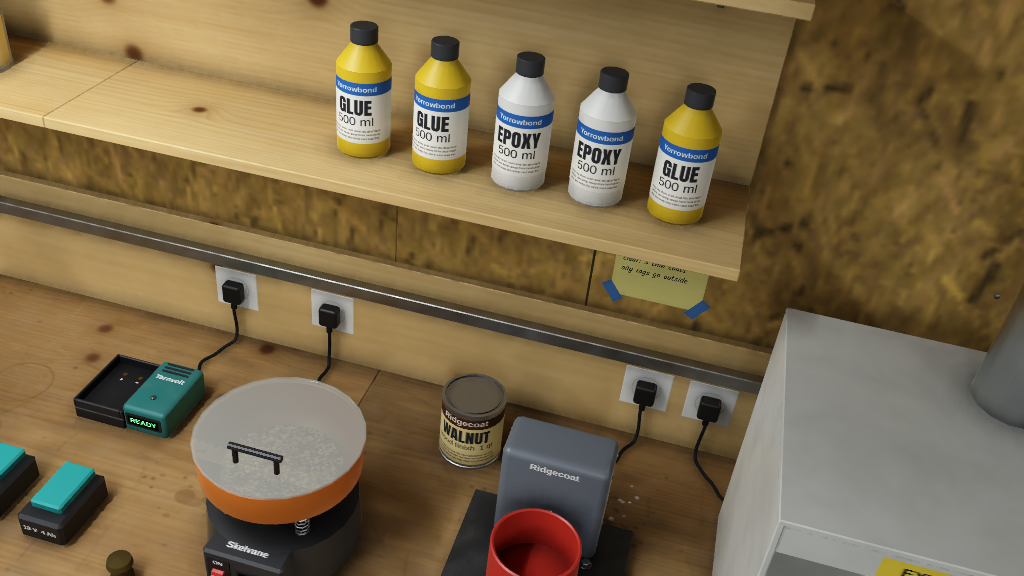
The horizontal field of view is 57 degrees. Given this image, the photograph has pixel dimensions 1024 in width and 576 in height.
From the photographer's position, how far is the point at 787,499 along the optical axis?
0.99m

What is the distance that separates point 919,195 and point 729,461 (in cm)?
57.2

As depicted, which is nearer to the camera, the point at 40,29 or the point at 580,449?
the point at 580,449

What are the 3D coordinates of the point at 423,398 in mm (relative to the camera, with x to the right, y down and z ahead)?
(-161, 201, 1701)

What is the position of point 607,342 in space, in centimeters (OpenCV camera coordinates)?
(16.0, 9.1, 157.0)

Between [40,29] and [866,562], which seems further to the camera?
[40,29]

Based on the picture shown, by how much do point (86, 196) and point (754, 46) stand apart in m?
1.20

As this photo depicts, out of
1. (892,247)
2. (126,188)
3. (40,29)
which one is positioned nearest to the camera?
(892,247)

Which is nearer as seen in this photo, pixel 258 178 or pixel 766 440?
pixel 766 440

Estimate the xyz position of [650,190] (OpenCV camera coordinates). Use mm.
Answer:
(188, -132, 1271)

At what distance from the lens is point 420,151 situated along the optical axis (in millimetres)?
1299

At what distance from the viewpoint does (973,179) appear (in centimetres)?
129.7

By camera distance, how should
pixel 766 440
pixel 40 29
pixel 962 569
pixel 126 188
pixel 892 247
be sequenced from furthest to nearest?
pixel 126 188
pixel 40 29
pixel 892 247
pixel 766 440
pixel 962 569

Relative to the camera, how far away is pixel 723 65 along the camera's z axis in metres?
1.29

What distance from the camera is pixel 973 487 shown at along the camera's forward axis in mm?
1037

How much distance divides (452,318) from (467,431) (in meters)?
0.20

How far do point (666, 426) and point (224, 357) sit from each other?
819mm

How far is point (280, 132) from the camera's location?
1.37m

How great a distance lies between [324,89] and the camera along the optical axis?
4.840 ft

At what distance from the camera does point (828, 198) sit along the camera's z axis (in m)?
1.37

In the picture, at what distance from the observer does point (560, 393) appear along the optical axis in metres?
1.67

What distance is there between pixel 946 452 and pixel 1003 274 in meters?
0.41

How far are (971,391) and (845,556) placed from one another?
33.8 centimetres
